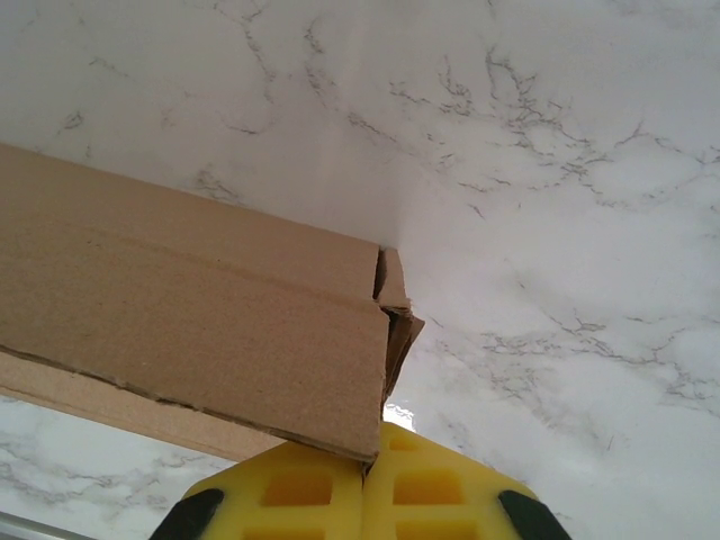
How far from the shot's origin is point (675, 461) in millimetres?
272

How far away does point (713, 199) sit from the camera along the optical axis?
24.8 cm

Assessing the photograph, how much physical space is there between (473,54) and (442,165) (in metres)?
0.063

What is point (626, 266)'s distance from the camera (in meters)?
0.257

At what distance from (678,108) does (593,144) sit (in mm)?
49

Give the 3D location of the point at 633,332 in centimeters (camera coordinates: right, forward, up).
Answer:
(16.4, 26.2, -3.5)

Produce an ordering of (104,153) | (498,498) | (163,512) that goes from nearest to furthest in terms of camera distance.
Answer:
1. (498,498)
2. (104,153)
3. (163,512)

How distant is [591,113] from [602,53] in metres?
0.032

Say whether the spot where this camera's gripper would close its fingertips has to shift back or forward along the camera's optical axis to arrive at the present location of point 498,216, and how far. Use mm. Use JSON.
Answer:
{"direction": "forward", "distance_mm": 164}

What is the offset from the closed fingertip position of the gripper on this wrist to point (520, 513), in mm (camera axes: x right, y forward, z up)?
(21, -35, 4)

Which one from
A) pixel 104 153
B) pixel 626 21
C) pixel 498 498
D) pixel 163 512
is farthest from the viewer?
pixel 163 512

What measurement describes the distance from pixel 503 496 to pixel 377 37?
247 mm

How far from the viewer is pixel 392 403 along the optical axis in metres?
0.277

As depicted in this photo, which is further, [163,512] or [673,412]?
[163,512]

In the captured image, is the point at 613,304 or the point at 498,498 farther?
the point at 613,304

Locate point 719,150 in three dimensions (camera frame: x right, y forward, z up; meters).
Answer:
(0.200, 0.244, 0.069)

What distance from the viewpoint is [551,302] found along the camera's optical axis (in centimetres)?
26.2

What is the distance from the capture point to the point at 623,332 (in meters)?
0.262

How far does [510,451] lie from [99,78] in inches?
13.30

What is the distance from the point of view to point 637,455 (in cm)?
27.3

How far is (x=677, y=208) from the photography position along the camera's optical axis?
25.0 cm

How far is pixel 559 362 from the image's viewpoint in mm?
268

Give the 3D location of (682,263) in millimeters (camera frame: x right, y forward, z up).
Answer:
(187, 254, 6)

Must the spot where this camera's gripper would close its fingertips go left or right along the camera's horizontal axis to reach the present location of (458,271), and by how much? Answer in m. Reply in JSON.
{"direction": "right", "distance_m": 0.058}

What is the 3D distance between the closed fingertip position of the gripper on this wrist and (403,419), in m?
0.196

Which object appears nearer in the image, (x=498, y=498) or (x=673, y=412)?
(x=498, y=498)

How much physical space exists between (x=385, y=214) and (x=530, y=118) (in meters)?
0.097
